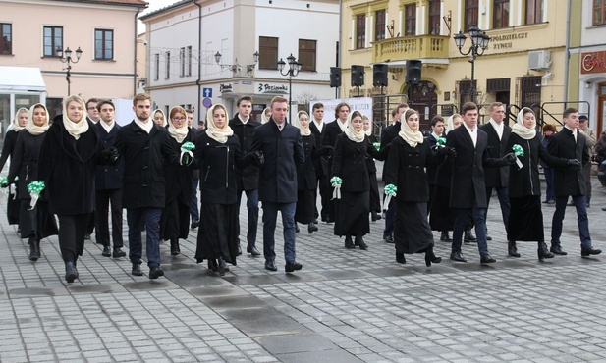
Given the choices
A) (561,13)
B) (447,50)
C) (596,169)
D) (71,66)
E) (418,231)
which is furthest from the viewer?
(71,66)

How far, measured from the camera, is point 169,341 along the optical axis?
6.74 m

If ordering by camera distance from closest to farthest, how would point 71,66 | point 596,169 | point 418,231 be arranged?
point 418,231 → point 596,169 → point 71,66

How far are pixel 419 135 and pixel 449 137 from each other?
573 mm

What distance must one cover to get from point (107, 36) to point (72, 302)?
4819cm

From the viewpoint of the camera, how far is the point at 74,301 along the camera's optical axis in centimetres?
820

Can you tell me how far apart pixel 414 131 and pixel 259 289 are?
116 inches

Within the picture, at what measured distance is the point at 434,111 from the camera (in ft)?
113

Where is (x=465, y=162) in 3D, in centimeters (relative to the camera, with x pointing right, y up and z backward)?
(196, 23, -1084)

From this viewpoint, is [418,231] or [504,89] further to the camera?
[504,89]

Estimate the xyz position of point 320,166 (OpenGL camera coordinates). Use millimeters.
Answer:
(288, 248, -14617)

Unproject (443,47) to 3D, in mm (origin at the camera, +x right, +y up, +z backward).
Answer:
(5820, 5555, -37188)

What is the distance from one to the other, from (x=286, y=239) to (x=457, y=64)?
28.1 metres

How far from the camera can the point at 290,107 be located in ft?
156

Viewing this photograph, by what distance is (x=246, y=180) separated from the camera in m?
11.4

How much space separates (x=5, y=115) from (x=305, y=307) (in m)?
23.7

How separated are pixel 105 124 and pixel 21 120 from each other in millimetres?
1393

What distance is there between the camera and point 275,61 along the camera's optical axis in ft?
177

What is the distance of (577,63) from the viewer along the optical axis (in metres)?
30.7

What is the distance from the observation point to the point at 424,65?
123 ft

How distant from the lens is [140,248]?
9695mm

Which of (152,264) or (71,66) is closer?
(152,264)
